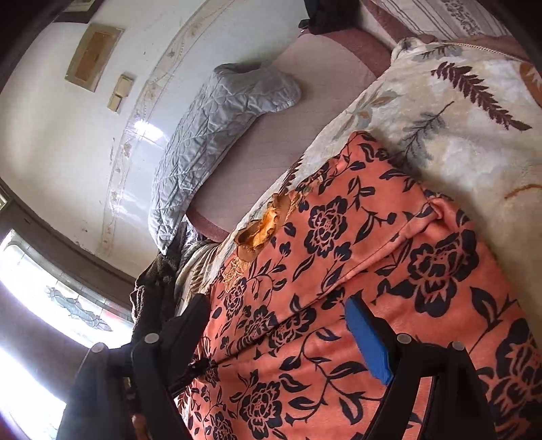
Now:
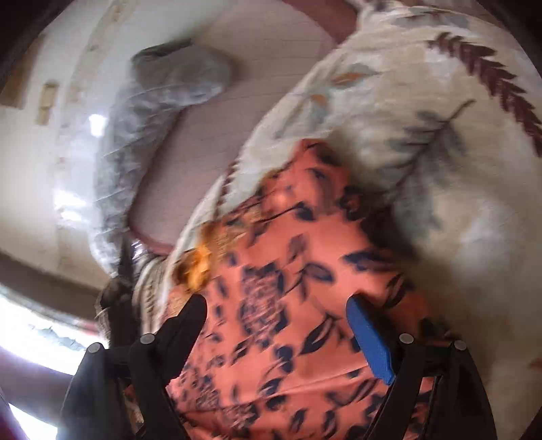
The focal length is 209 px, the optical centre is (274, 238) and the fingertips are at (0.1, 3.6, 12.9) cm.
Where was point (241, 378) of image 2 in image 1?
[302, 288]
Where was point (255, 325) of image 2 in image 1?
[321, 240]
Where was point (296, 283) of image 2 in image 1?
[352, 203]
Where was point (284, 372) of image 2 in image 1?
[344, 260]
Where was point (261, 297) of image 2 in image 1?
[327, 220]
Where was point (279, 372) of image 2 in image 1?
[340, 262]
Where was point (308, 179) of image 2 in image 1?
[358, 149]
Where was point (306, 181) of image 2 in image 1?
[357, 151]
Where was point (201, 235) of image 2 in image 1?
[271, 203]
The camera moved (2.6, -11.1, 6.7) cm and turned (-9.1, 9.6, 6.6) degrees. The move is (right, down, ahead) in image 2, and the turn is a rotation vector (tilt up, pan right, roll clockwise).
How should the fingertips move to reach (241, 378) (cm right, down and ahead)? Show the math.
Same point in image 1: (302, 288)
Lens distortion: too large to triangulate
Depth by eye ≈ 14.9 cm
Right of the camera ≈ -2.9 cm
Down from the camera ≈ 12.1 cm
Offset = (right, down, depth) − fingertips = (-2.9, 12.1, 14.9) − (0.1, 3.6, 12.9) = (-3.0, 8.5, 2.0) cm
Between the fingers? no
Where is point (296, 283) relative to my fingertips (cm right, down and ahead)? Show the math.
Same point in image 1: (352, 203)
Lens distortion: small
Without the rotation = (352, 203) rotated by (9.1, -9.6, -6.6) degrees = (310, 163)
Disparity in y = 163 − 283 = -120 px
Pixels from centre = 163 − 238 = -75 px
Depth = (focal length × move down − pixels from centre × move ahead) ÷ disparity = (209 × (-11.1) − (-75) × 6.7) ÷ (-120) = (-2319.9 − (-502.5)) ÷ (-120) = -1817.4 ÷ (-120) = 15.1 cm
Right of the camera = (x − centre x) × depth ÷ focal length = (296 − 274) × 15.1 ÷ 209 = 1.6 cm
Down from the camera = (y − centre y) × depth ÷ focal length = (283 − 238) × 15.1 ÷ 209 = 3.3 cm
Offset = (right, down, depth) − fingertips = (1.6, 3.3, 15.1) − (0.1, 3.6, 12.9) = (1.5, -0.3, 2.2) cm
Between the fingers? no
